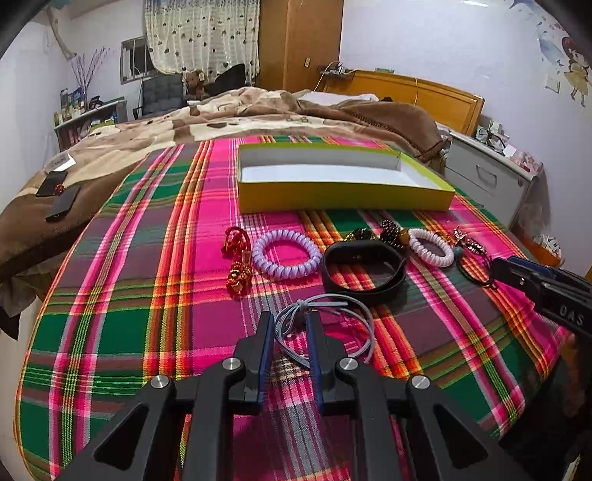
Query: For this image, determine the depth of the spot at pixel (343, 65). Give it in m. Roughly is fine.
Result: 1.66 meters
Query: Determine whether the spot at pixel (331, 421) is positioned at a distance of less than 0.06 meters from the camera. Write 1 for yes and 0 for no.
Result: 0
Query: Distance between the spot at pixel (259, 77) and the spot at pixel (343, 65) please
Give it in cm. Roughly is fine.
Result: 97 centimeters
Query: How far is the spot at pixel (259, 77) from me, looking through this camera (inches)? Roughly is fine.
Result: 84 inches
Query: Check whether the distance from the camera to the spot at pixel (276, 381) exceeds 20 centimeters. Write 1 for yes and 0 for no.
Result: 0
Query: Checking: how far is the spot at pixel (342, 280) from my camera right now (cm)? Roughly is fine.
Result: 17 centimeters
